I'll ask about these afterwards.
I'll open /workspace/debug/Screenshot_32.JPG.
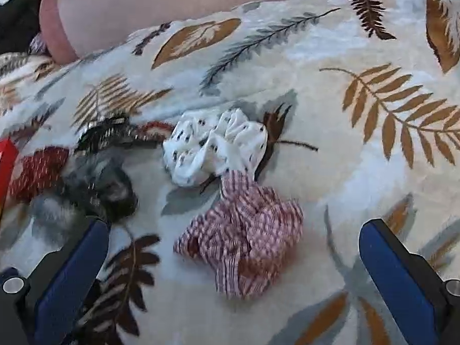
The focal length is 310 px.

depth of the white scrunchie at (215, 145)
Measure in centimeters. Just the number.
25.6
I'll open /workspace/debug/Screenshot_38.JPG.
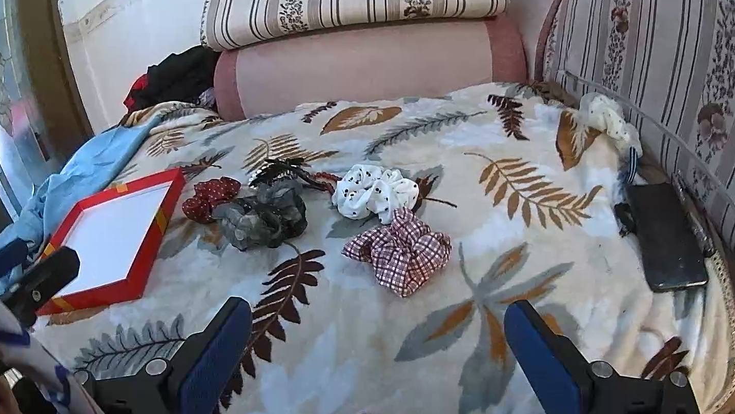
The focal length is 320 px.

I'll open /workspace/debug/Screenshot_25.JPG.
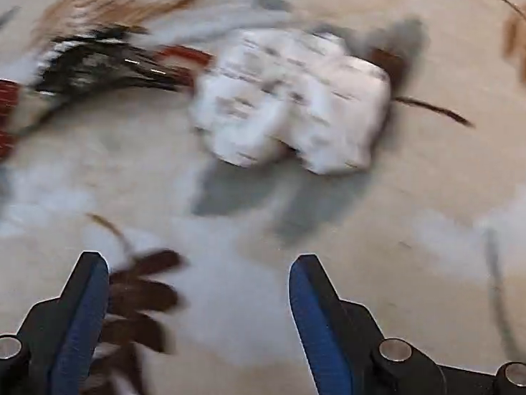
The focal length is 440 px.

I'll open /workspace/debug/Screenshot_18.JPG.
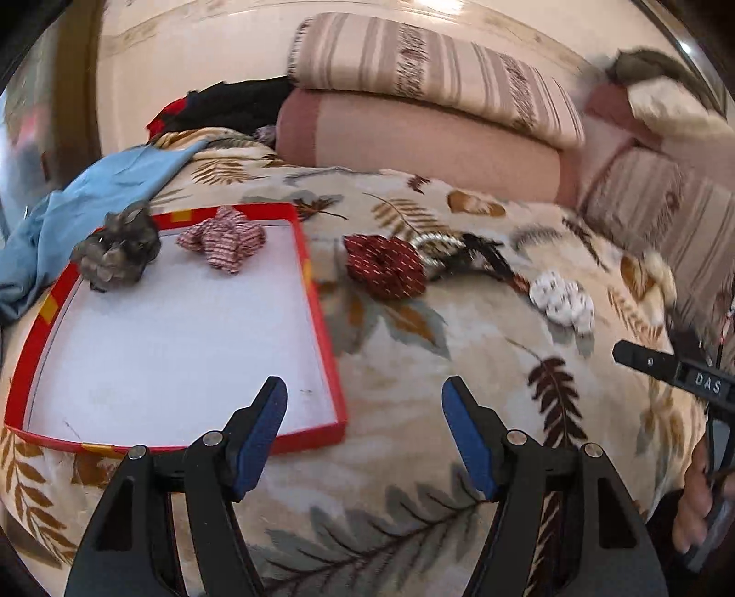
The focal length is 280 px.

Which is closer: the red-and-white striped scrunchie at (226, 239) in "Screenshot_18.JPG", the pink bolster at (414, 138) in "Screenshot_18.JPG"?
red-and-white striped scrunchie
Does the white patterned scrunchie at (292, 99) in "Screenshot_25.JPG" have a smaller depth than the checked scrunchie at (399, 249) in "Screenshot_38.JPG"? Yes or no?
Yes
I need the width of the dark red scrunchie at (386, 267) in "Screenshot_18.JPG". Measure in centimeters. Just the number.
6.7
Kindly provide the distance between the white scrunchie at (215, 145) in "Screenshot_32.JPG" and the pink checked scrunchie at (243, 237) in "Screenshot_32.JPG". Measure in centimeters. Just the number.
9.2
